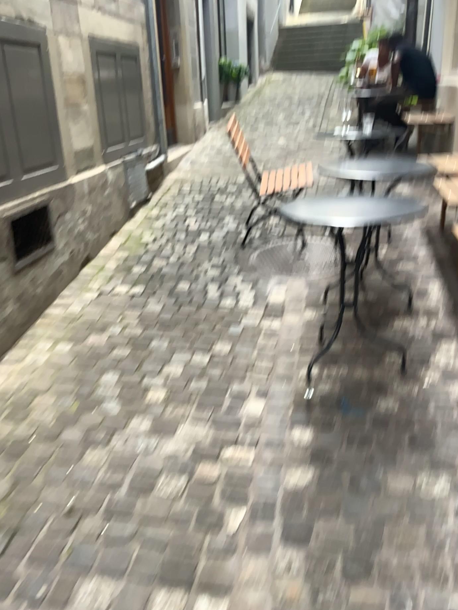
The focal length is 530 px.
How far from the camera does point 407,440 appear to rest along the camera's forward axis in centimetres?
204

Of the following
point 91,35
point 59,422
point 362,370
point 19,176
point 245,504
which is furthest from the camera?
point 91,35

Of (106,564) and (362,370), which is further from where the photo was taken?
(362,370)

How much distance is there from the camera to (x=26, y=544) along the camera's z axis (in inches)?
66.9

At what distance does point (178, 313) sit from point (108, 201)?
1.45 meters

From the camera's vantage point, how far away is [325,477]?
6.33ft

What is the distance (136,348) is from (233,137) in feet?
5.69

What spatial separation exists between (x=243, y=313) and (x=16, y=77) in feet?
5.67

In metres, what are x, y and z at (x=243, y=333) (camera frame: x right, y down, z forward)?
(0.08, 0.15, 2.89)

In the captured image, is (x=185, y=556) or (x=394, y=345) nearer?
(x=185, y=556)

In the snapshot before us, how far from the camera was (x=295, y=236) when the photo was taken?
421 centimetres

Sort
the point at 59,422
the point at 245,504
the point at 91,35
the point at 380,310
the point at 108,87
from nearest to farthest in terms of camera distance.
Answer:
the point at 245,504, the point at 59,422, the point at 380,310, the point at 91,35, the point at 108,87

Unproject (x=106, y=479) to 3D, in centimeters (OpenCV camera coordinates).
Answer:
(-44, 63, 195)

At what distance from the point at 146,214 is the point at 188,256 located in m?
1.05

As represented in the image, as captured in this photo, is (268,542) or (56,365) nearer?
(268,542)

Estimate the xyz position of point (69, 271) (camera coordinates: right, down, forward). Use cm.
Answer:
(-101, -21, 337)

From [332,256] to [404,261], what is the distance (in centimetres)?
55

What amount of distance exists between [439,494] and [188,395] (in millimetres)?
1099

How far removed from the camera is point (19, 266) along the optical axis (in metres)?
2.76

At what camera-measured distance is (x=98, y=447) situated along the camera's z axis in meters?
2.10

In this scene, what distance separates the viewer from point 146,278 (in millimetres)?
3503

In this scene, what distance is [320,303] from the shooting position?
319 cm

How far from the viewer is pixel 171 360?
2.65 m
